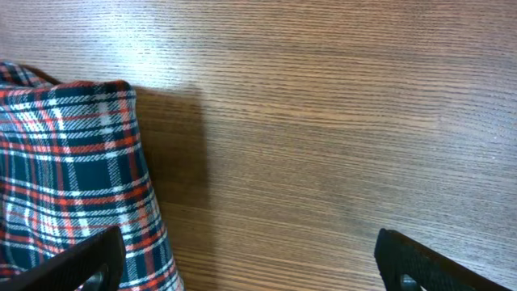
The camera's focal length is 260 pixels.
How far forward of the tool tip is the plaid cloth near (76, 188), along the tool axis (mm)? That'd be 68 mm.
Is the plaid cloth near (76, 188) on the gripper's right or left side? Left, as far as I can tell.
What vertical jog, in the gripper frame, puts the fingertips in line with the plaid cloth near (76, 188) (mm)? It's 24 mm down.
